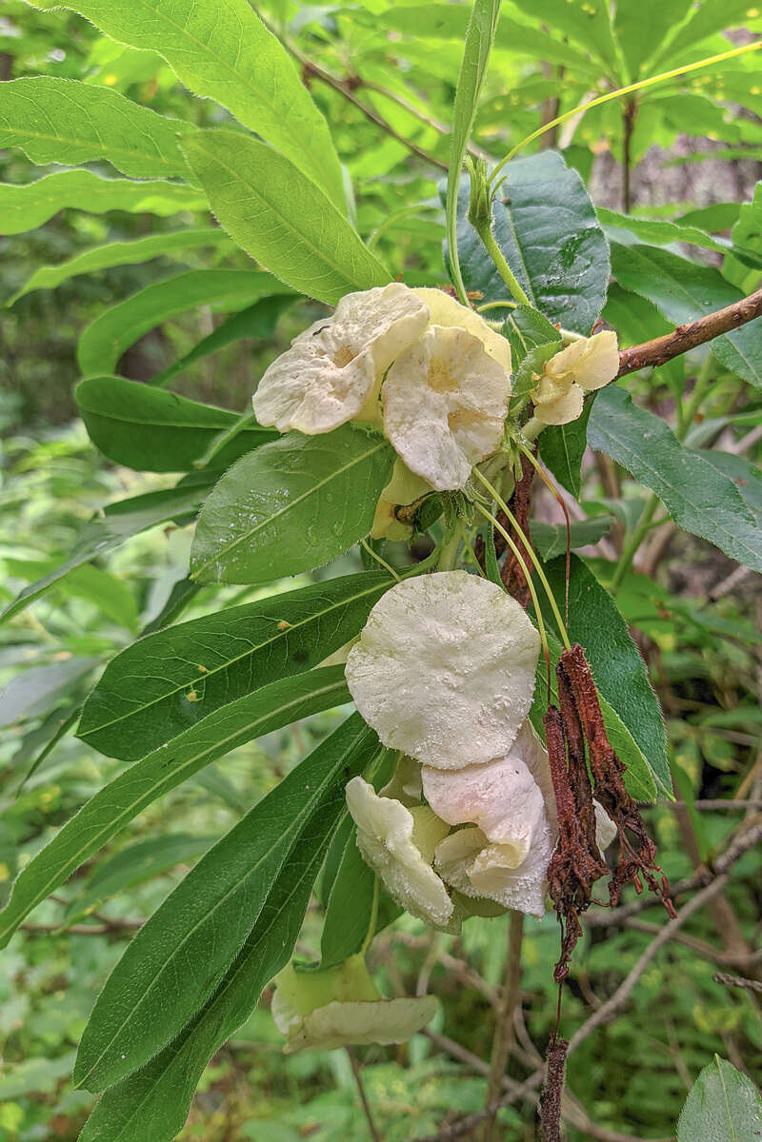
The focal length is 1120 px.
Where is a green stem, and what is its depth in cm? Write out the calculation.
Position in the image: (521, 560)
Endpoints: (477, 468), (569, 649)
Span in pixels = √((569 − 477)² + (649 − 468)²) = 203 px
Real span ≈ 3.8 cm
Depth = focal length × real span / span in pixels = 1120 × 3.8 / 203 = 21.0 cm
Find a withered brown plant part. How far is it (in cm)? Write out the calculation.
Position in the image: (611, 784)
Endpoints: (568, 650), (671, 915)
Span in pixels = √((671 − 568)² + (915 − 650)²) = 284 px
Real span ≈ 4.9 cm
Depth = focal length × real span / span in pixels = 1120 × 4.9 / 284 = 19.3 cm
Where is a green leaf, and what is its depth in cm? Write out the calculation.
Position in the image: (215, 913)
Endpoints: (78, 1084), (362, 720)
Span in pixels = √((362 − 78)² + (1084 − 720)²) = 462 px
Real span ≈ 9.5 cm
Depth = focal length × real span / span in pixels = 1120 × 9.5 / 462 = 23.0 cm
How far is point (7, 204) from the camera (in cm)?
27.9
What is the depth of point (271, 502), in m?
0.202
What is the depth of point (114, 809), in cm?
21.8
